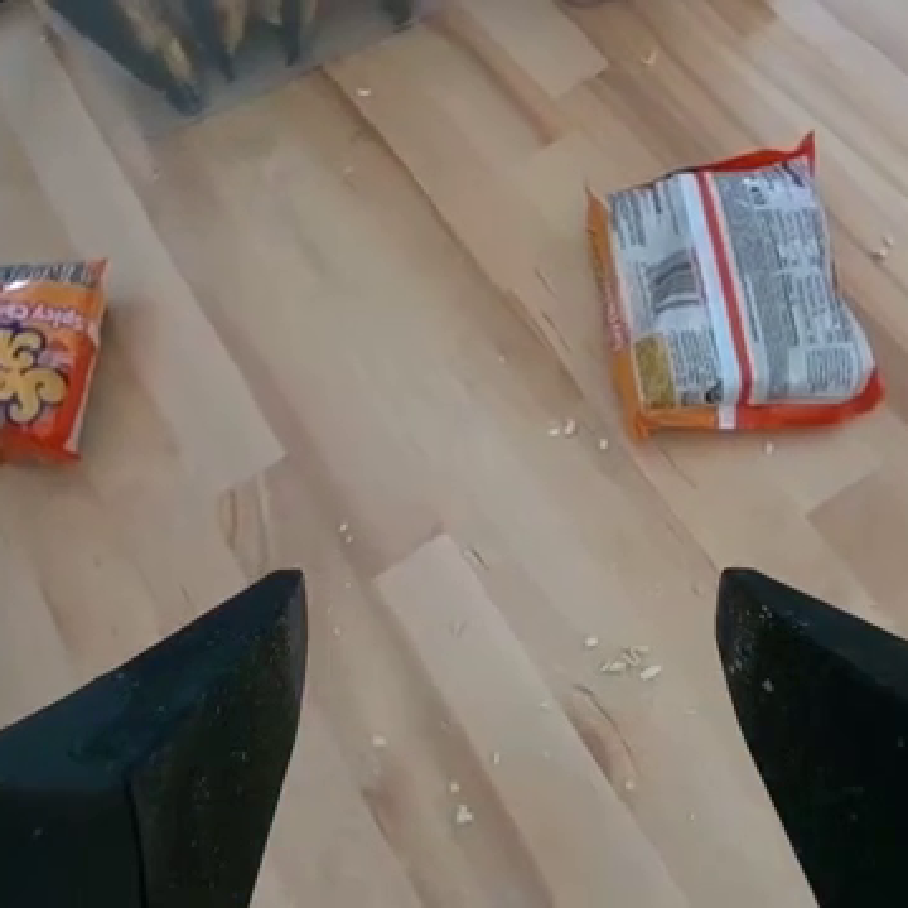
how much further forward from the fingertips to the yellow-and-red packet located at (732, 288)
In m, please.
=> 0.282 m ahead.
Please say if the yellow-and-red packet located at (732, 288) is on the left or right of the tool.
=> That's right.
